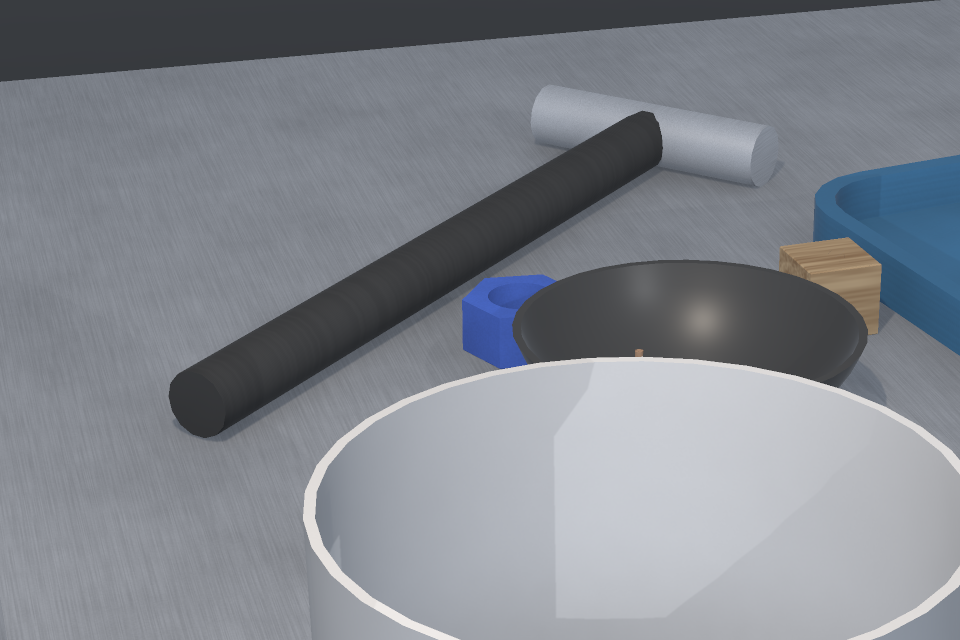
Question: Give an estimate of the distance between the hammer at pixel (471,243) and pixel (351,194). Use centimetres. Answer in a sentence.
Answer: The distance from the hammer at pixel (471,243) to pixel (351,194) is 12.2 centimetres.

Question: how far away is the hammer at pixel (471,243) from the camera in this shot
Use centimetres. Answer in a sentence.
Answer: Relative to the camera, the hammer at pixel (471,243) sits at a depth of 100.1 centimetres.

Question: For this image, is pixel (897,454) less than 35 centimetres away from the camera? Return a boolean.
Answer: False

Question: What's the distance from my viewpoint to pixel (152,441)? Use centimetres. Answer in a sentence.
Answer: The range from the camera to pixel (152,441) is 89.0 centimetres.

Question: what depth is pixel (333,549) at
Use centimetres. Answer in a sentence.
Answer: Looking through the camera, pixel (333,549) is about 67.0 centimetres away.

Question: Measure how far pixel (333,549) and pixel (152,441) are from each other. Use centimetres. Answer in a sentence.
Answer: The distance separating pixel (333,549) and pixel (152,441) is roughly 23.3 centimetres.

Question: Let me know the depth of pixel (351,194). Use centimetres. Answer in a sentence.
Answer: The depth of pixel (351,194) is 110.8 centimetres.

